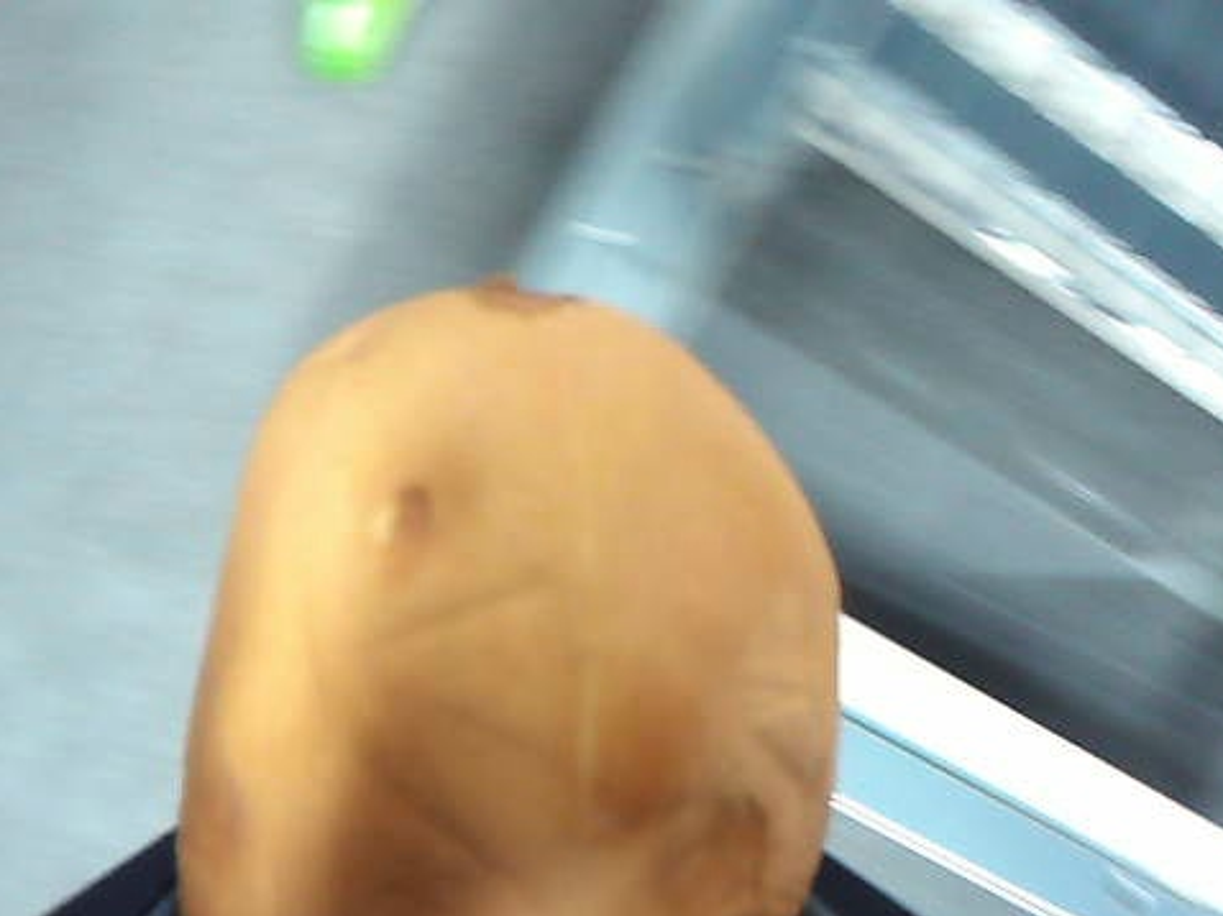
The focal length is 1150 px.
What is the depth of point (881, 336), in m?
0.30
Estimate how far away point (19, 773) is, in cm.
27.4
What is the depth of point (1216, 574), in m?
0.33
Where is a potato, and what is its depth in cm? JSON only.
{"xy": [515, 822], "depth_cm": 8.7}
